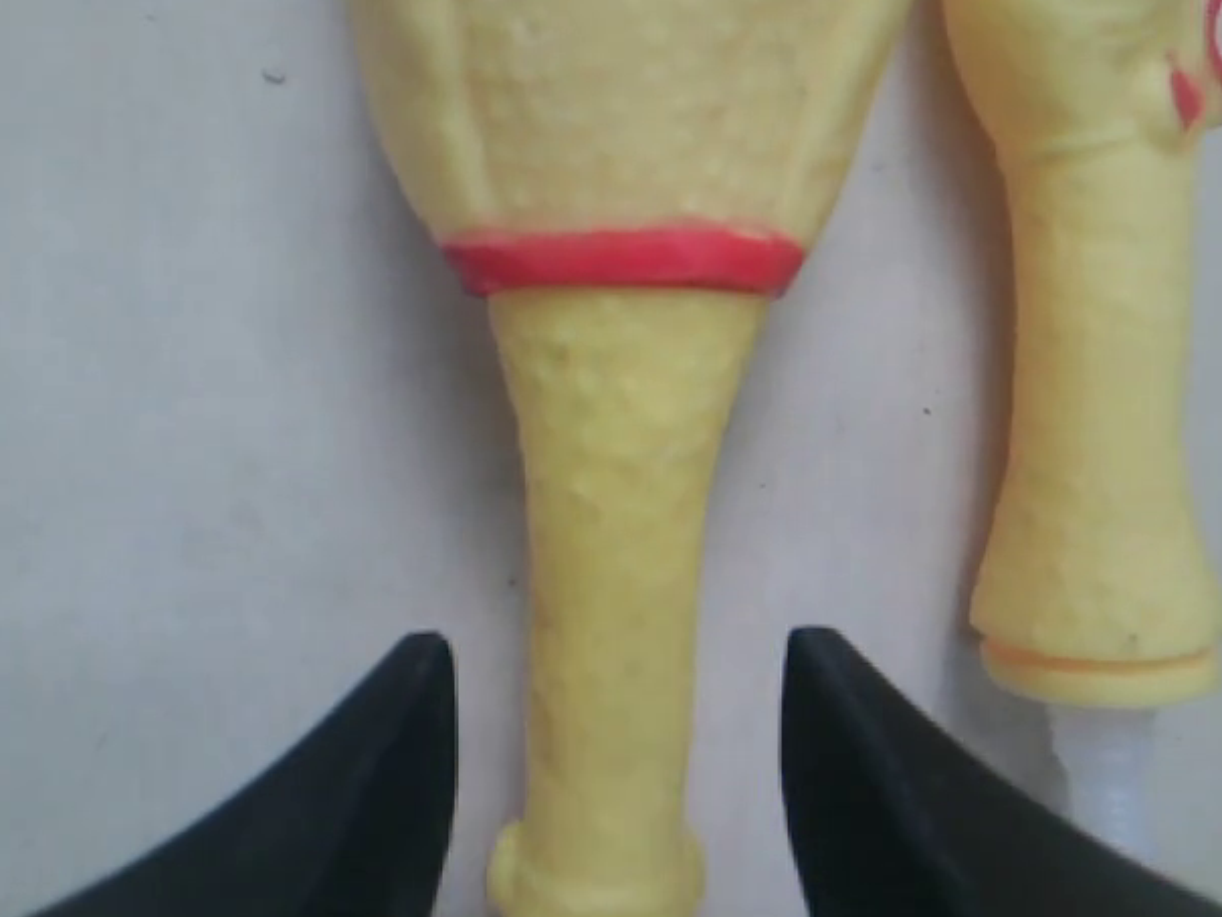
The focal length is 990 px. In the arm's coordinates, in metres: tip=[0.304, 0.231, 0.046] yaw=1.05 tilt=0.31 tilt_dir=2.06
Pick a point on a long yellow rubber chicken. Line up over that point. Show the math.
Long yellow rubber chicken: pixel (621, 164)
Going straight down, the gripper lands at: (597, 663)
Gap right in the picture ≈ -0.001 m
Gap up in the picture ≈ 0.064 m
Picture right, in the arm's axes = (cos(yaw), sin(yaw)) = (cos(1.05), sin(1.05)) = (0.498, 0.867)
Picture up, in the arm's axes = (-sin(yaw), cos(yaw)) = (-0.867, 0.498)
Move = gap right × picture right + gap up × picture up = -0.001 × (0.498, 0.867) + 0.064 × (-0.867, 0.498) = (-0.056, 0.031) m
Target = tip + move = (0.304, 0.231) + (-0.056, 0.031) = (0.248, 0.262) m
Distance to move = √((-0.056)² + 0.031²) = 0.064 m
Lined up already (within 0.02 m)? 0.064 ≥ 0.02, so no
